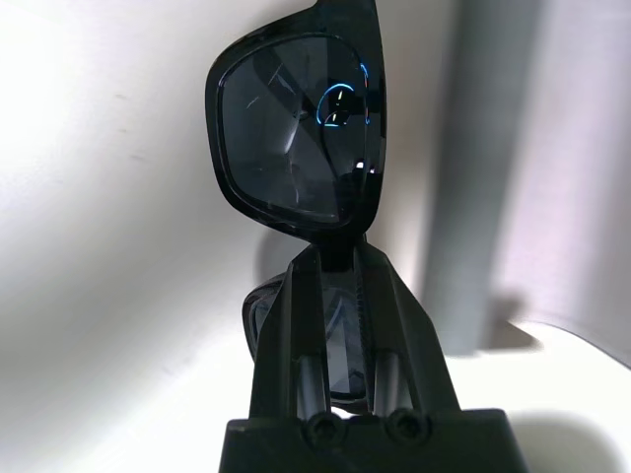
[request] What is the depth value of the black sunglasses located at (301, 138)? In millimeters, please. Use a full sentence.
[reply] The black sunglasses located at (301, 138) lies at roughly 115 millimeters from the camera.
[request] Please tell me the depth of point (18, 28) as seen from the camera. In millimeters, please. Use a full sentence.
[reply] The depth of point (18, 28) is 132 millimeters.
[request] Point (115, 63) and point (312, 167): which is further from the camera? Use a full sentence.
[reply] Comparing point (115, 63) with point (312, 167), the object at greater depth is point (115, 63).
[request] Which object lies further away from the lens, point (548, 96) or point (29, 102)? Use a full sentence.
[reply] Comparing point (29, 102) and point (548, 96), the more distant object is point (548, 96).
